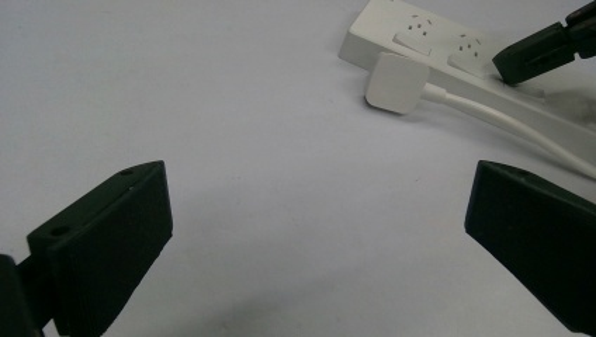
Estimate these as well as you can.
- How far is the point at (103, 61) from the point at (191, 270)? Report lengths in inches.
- 6.1 in
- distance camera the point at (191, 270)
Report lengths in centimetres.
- 13.4 cm
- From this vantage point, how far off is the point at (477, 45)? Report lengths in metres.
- 0.256 m
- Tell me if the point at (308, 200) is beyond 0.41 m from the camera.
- no
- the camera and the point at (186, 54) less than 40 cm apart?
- yes
